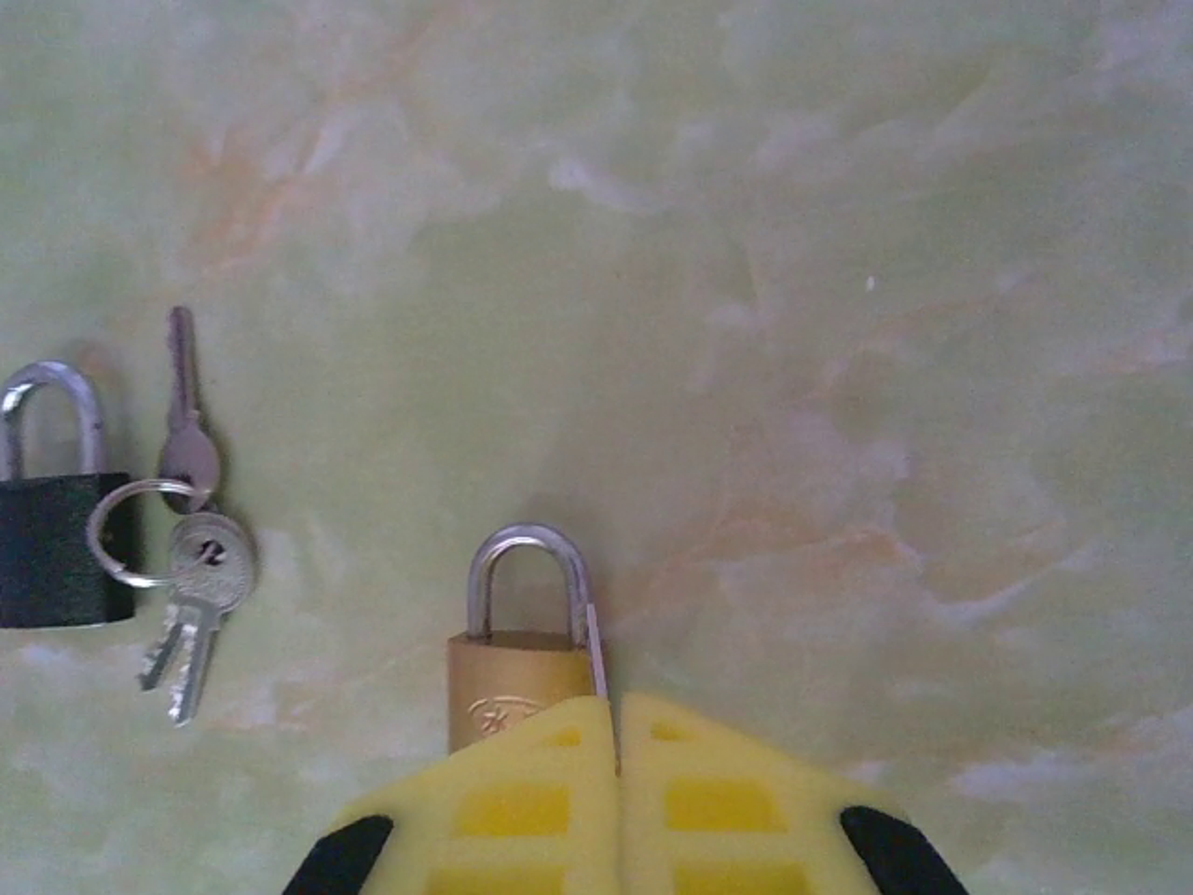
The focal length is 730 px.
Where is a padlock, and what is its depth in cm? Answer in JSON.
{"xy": [56, 586], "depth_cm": 13.2}
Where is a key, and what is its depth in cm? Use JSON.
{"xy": [189, 461], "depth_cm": 13.7}
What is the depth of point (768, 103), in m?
0.110
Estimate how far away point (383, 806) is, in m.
0.067
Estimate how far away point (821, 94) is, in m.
0.108
